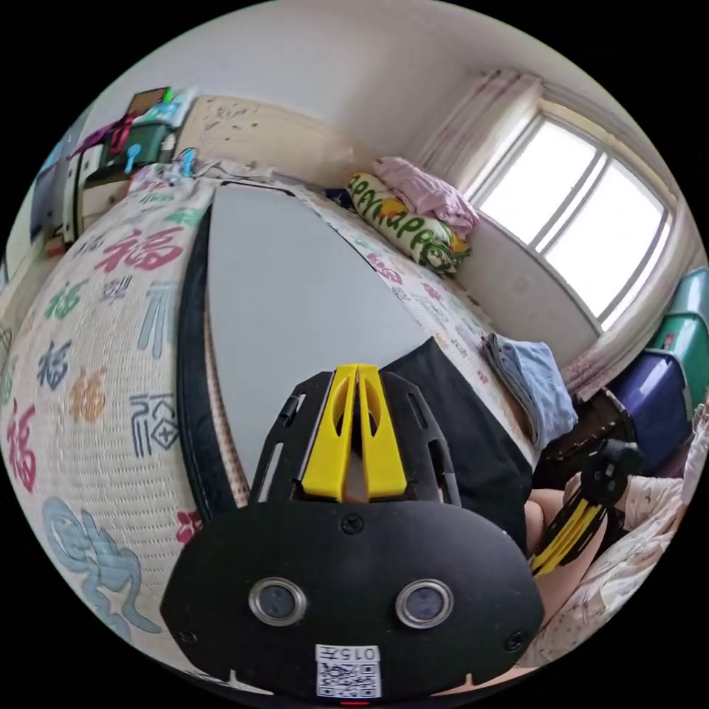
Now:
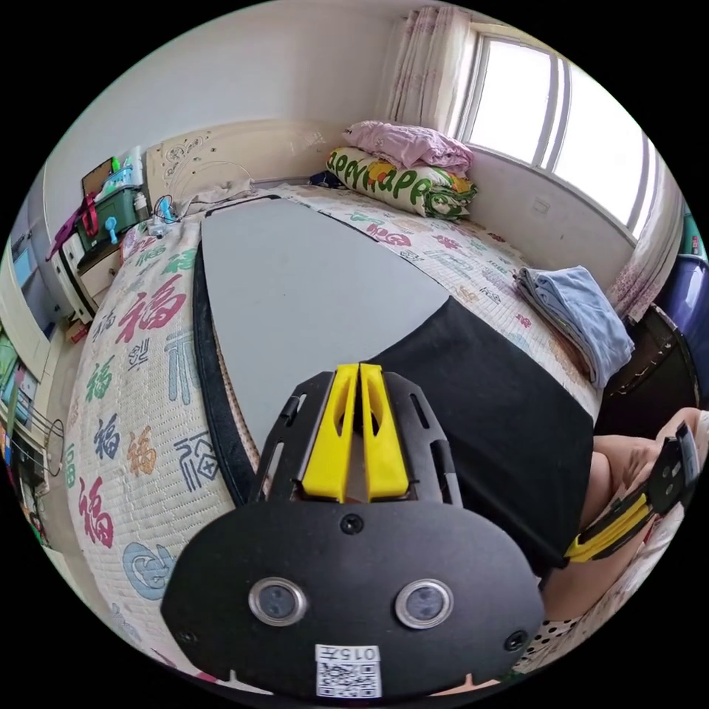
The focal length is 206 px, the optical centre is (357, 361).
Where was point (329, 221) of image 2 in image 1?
[336, 237]
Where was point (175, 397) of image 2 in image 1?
[144, 346]
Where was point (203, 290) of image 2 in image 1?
[203, 251]
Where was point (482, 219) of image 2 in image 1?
[465, 281]
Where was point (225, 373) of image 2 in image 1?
[209, 339]
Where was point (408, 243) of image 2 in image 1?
[399, 281]
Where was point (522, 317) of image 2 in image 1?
[482, 373]
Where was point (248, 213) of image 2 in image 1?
[262, 199]
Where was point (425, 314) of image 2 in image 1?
[405, 347]
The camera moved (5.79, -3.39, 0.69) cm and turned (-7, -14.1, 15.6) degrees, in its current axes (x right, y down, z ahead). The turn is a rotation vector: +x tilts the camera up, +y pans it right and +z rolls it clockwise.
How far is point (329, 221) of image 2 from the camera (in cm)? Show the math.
Match in image 1: (336, 237)
Lens distortion: too large to triangulate
Depth ≈ 71.5 cm
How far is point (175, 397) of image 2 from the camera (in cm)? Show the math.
Match in image 1: (144, 346)
Lens distortion: too large to triangulate
Depth ≈ 26.1 cm
